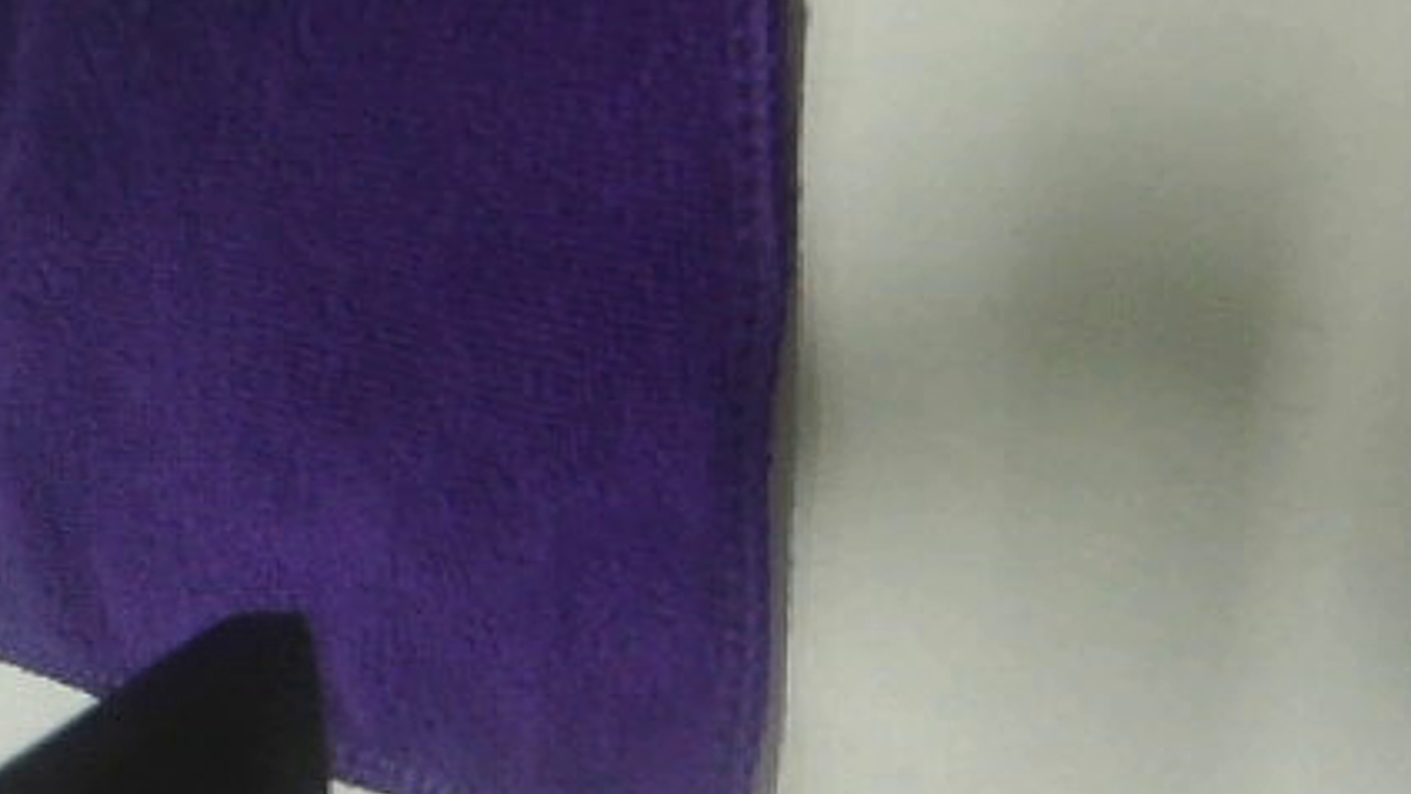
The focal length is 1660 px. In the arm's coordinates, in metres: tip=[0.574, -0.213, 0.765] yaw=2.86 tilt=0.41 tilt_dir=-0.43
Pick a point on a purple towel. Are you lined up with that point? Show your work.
Purple towel: at (328, 165)
Going straight down, the gripper lands at: (1039, 574)
Gap right in the image ≈ -0.074 m
Gap up in the image ≈ 0.028 m
Image right, in the arm's axes = (cos(yaw), sin(yaw)) = (cos(2.86), sin(2.86)) = (-0.961, 0.278)
Image up, in the arm's axes = (-sin(yaw), cos(yaw)) = (-0.278, -0.961)
Move = gap right · image right + gap up · image up = -0.074 · (-0.961, 0.278) + 0.028 · (-0.278, -0.961) = (0.063, -0.047) m
New position = tip + move = (0.574, -0.213) + (0.063, -0.047) = (0.637, -0.260) m
Distance to move = √(0.063² + (-0.047)²) = 0.079 m
Lined up (within 0.02 m)? 0.079 ≥ 0.02, so no
